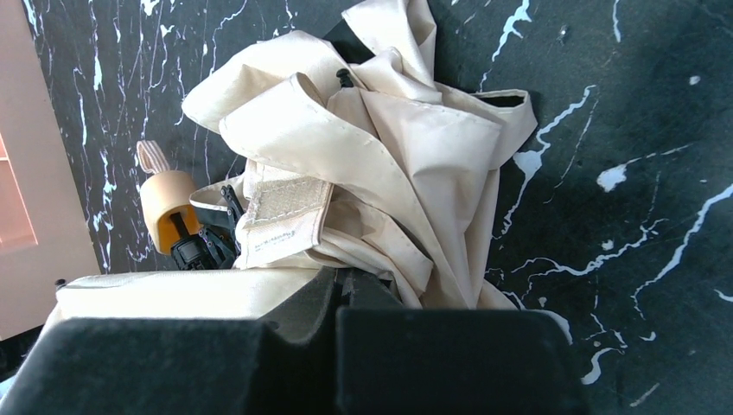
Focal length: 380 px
**From the camera, how far is the spot at (224,294)?**
12.8 cm

**Between the spot at (205,283) and the spot at (60,201), how much farther out is the latter?**
23.1 cm

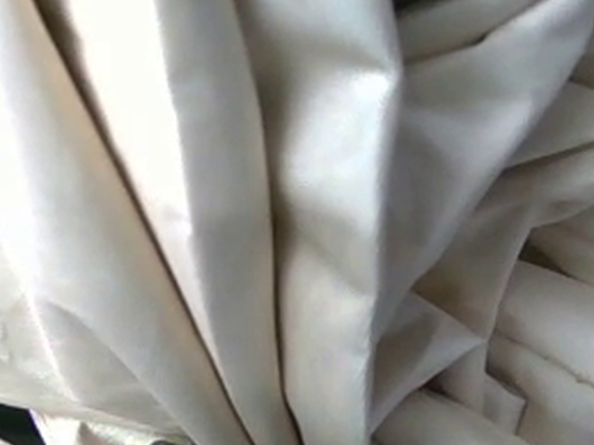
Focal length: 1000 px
**From the camera, how far is the spot at (404,209)?**
9.3 cm

**Between the spot at (159,170) and the spot at (120,436), how much farther out is the latter?**
4.7 cm

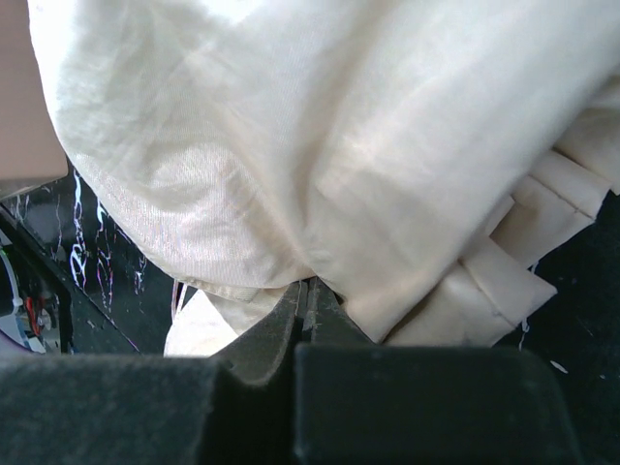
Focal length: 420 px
**From the camera, how far is the spot at (380,273)?**
11.1 cm

